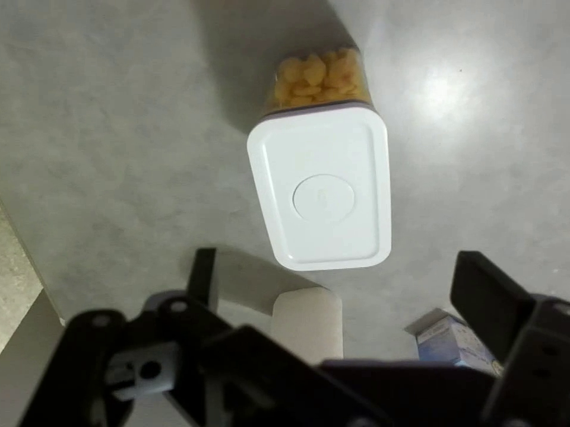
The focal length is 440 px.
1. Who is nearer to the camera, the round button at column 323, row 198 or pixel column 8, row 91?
round button at column 323, row 198
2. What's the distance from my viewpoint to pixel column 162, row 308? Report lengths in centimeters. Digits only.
11.1
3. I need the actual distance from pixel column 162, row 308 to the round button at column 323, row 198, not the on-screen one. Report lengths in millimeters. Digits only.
266
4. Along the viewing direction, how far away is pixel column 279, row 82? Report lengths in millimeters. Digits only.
439
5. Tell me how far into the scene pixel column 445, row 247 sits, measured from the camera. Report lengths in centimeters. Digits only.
60.8
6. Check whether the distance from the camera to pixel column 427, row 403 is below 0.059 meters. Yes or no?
No.
